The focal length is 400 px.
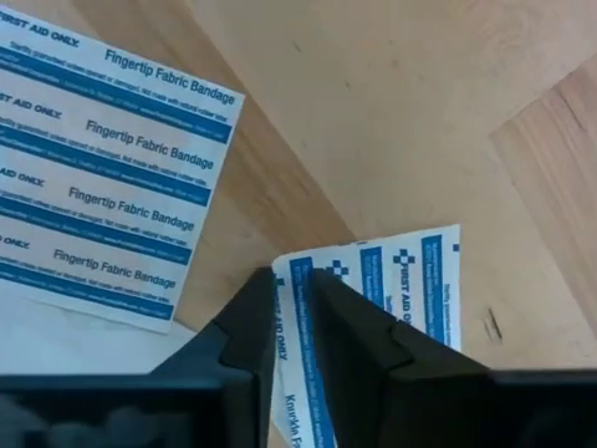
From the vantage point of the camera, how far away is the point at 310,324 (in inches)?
4.43

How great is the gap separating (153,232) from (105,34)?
44 mm

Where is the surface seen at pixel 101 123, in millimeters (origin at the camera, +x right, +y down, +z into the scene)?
(-43, -22, 84)

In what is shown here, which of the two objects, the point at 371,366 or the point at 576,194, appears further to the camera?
the point at 576,194

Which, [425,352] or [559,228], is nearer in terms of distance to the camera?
[425,352]

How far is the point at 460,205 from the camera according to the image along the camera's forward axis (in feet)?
0.371

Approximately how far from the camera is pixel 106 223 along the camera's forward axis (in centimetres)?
9.1

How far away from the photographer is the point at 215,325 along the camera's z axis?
72 millimetres

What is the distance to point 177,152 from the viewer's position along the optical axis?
0.090 m

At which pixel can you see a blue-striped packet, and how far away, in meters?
[388, 293], 0.116 meters

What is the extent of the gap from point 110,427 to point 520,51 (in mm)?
116

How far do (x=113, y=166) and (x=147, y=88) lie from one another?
19 mm

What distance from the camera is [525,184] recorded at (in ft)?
0.381

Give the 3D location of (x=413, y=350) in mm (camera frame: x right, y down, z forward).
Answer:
(18, 20, 66)

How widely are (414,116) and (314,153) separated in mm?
27

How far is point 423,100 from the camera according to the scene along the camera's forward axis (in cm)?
10.1

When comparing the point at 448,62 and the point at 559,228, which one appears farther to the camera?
the point at 559,228

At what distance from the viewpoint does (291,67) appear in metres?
0.091
